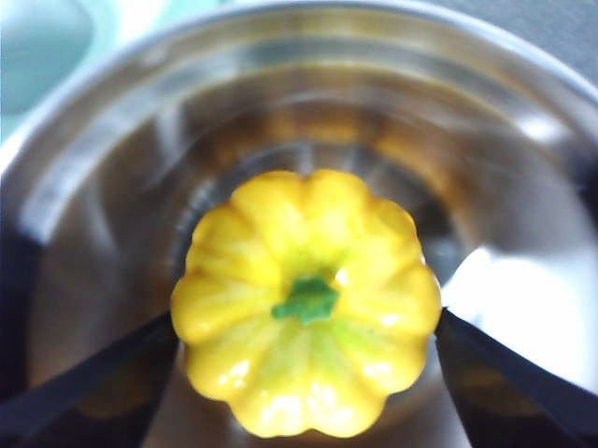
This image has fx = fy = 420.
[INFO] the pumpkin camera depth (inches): 4
